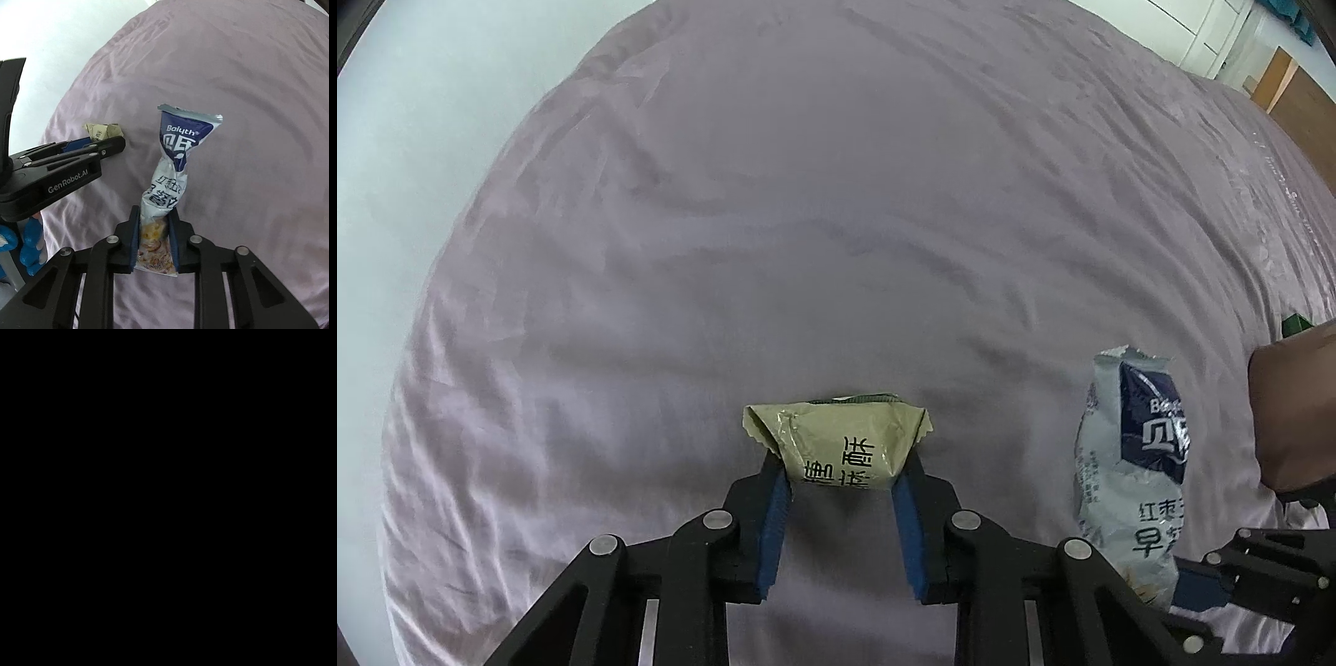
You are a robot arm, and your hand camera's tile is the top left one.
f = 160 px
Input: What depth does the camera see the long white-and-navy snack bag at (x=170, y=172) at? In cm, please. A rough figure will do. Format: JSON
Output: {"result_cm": 9}
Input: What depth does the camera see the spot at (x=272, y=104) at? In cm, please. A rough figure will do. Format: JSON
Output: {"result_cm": 13}
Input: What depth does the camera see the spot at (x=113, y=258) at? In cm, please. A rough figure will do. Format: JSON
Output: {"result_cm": 6}
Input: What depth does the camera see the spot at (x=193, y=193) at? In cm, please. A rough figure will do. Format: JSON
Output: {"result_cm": 14}
